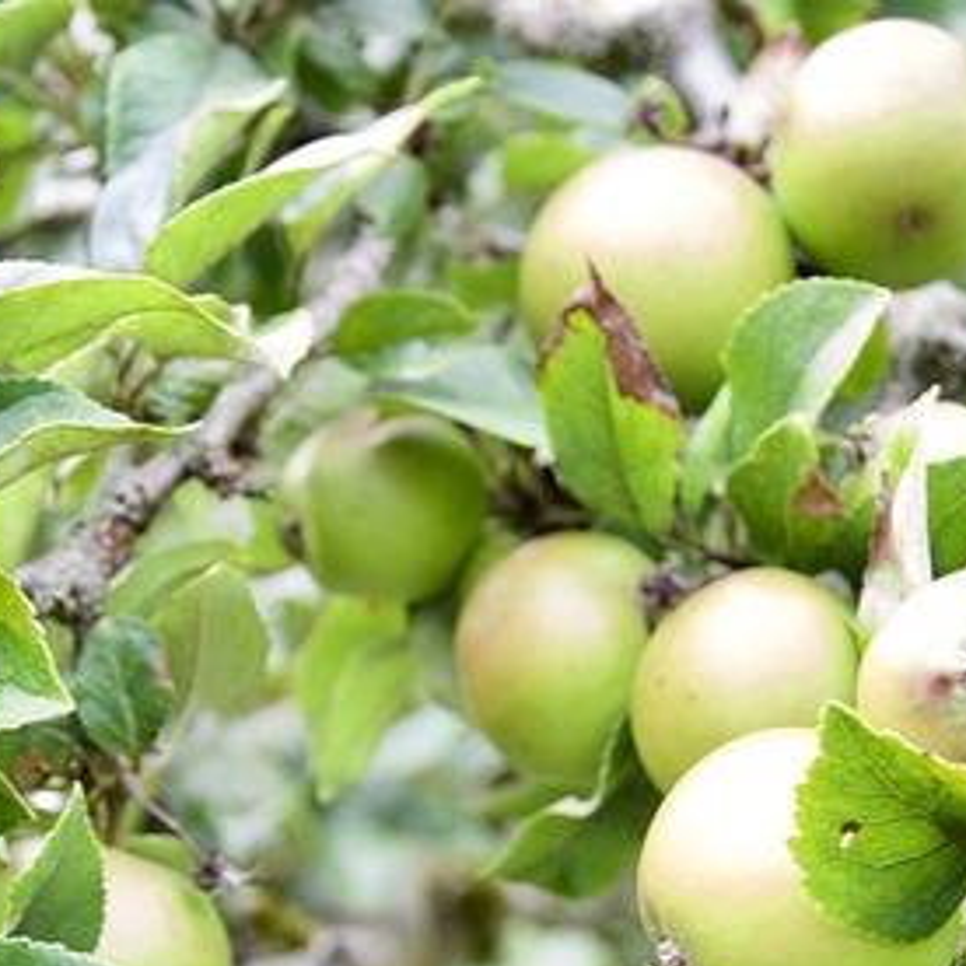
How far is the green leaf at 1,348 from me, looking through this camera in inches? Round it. 22
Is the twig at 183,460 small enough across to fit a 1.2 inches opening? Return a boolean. true
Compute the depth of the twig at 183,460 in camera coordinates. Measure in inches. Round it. 28
